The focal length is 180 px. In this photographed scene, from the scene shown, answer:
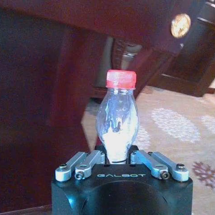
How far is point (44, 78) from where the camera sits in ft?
2.316

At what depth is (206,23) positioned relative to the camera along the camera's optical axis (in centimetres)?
161.6

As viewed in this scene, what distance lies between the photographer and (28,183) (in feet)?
1.929

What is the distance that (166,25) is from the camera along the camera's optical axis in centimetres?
34.5

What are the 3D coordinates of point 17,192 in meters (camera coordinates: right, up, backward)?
(-0.289, -0.273, -0.554)

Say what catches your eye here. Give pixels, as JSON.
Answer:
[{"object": "clear bottle", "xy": [117, 121]}]

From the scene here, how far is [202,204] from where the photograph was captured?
80.9 centimetres

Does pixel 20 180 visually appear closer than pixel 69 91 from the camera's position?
Yes

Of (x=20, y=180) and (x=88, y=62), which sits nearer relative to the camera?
(x=20, y=180)

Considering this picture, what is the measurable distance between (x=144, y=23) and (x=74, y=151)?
62.9cm

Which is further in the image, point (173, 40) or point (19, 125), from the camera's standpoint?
point (19, 125)

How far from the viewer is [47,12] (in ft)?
0.853

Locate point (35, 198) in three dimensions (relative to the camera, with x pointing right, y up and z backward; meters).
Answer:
(-0.233, -0.294, -0.557)

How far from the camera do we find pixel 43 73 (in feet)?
2.268

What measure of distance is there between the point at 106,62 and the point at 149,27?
2.364ft

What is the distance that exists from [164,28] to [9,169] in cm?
63.8

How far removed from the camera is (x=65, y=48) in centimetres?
66.9

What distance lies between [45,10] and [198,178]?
1.054m
